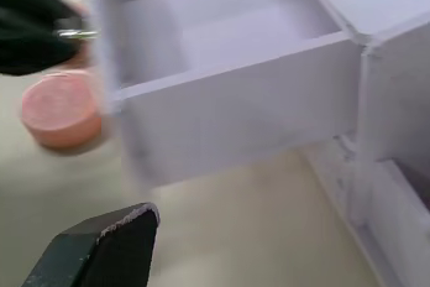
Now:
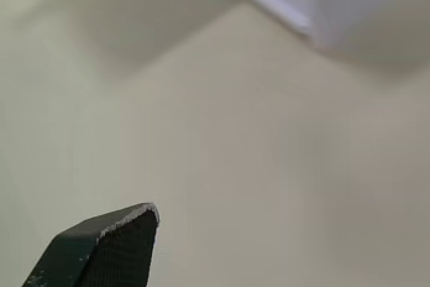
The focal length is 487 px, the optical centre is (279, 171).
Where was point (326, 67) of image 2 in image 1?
out of view
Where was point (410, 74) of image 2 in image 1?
out of view
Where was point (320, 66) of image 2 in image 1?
out of view
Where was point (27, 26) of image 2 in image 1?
hidden
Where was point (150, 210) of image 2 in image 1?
on the gripper
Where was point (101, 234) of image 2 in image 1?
on the gripper
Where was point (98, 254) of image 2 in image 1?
on the gripper
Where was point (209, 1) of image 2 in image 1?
out of view
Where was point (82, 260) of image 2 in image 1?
on the gripper
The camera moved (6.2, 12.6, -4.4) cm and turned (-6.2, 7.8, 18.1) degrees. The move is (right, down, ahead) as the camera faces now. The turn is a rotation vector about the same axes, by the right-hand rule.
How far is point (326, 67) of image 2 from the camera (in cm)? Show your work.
Same point in image 1: out of view, so can't triangulate
Estimated depth ≈ 23.7 cm
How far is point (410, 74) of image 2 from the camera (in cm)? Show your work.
Same point in image 1: out of view, so can't triangulate
Estimated depth ≈ 22.8 cm
